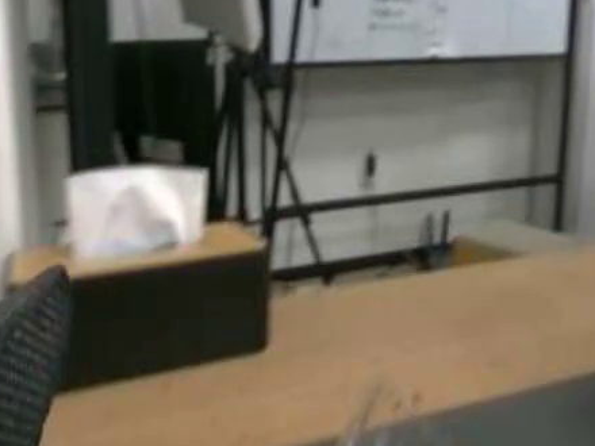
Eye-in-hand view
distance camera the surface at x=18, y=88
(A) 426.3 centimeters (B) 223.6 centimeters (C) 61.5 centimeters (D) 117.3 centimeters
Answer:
C
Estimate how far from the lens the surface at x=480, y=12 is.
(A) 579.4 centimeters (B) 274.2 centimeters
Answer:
B
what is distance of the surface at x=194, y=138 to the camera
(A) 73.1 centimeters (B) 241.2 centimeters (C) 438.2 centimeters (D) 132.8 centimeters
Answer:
B
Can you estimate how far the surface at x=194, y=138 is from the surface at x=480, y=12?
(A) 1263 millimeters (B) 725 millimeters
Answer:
A
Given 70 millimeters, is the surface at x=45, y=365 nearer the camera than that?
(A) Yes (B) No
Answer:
B
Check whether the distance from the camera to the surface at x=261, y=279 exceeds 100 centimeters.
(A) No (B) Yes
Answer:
A
